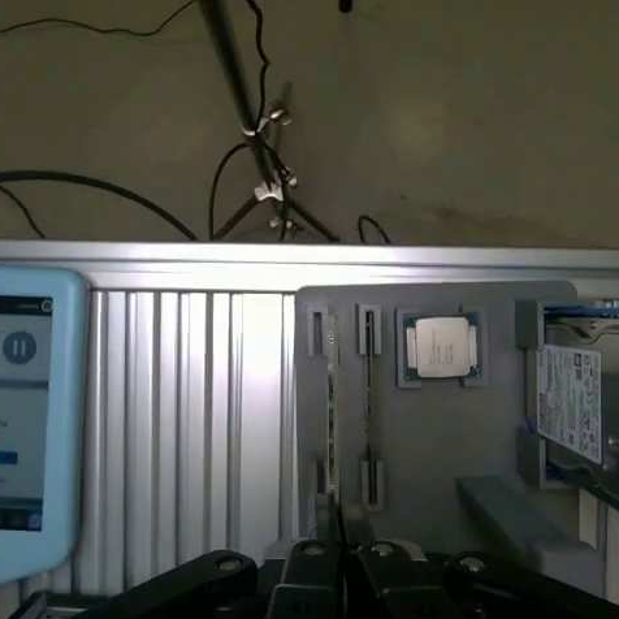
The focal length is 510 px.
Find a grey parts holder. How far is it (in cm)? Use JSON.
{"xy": [440, 432], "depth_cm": 37.6}
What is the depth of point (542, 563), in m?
0.242
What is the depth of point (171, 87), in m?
1.251
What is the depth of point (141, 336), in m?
0.387
